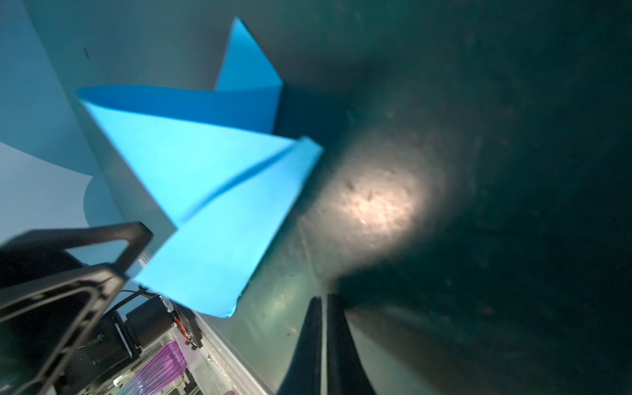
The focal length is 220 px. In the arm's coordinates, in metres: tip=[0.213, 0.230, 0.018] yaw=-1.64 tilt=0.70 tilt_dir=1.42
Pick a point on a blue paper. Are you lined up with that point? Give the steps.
Blue paper: pixel (224, 174)
Spot straight below the gripper: (326, 296)
Offset right in the image: about -0.028 m
Offset up in the image: about 0.055 m
Image right, in the arm's axes = (cos(yaw), sin(yaw)) = (cos(-1.64), sin(-1.64)) = (-0.069, -0.998)
Image up, in the arm's axes = (-sin(yaw), cos(yaw)) = (0.998, -0.069)
Move = offset right * image right + offset up * image up = -0.028 * (-0.069, -0.998) + 0.055 * (0.998, -0.069) = (0.057, 0.024) m
Target = tip + move = (0.213, 0.230) + (0.057, 0.024) = (0.270, 0.254) m
Length of the move = sqrt(0.057^2 + 0.024^2) = 0.062 m
Lined up (within 0.02 m)? 0.062 >= 0.02, so no
